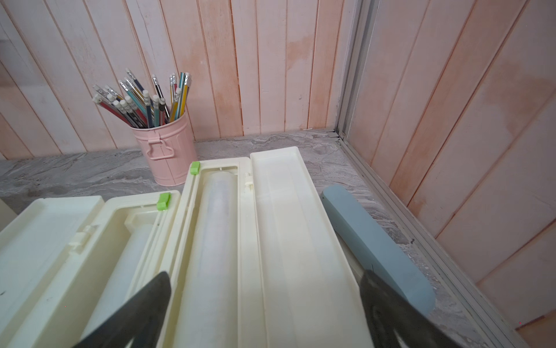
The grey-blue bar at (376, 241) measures 0.045 m across.
